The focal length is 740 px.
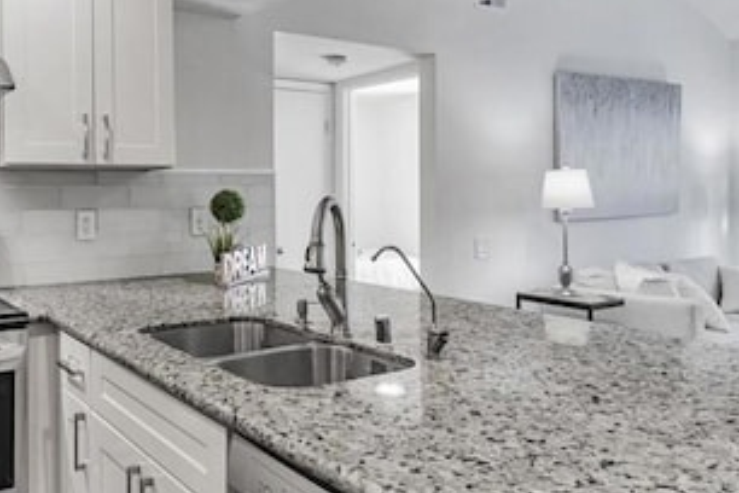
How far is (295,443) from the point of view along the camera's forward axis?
112 cm

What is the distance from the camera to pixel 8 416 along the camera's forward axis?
6.95 feet

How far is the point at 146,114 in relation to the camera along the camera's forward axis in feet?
9.17

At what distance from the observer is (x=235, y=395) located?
1.36 m

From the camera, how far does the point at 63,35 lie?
2.55m

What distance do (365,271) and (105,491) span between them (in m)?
3.86

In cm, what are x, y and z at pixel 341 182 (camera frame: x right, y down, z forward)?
(-21, -45, 512)

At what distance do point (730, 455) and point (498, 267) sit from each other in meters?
3.66

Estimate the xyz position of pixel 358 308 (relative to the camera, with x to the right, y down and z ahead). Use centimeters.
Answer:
(-5, 19, 234)

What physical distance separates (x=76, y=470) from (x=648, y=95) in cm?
503

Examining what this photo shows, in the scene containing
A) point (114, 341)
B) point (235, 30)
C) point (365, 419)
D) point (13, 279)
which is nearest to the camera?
point (365, 419)

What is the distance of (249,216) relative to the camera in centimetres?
345

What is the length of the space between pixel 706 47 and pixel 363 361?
5.75m

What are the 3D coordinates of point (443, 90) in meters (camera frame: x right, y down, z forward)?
(0.40, -0.91, 4.38)

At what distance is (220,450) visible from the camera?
1.34 m

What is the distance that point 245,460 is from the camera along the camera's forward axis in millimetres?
1269

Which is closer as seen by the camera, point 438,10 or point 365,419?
point 365,419

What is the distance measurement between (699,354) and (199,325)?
48.7 inches

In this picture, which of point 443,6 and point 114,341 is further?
point 443,6

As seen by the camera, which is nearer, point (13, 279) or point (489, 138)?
point (13, 279)

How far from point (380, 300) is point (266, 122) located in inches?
52.9

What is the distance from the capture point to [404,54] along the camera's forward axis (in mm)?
4264

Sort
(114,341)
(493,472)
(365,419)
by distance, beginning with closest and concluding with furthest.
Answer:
(493,472), (365,419), (114,341)
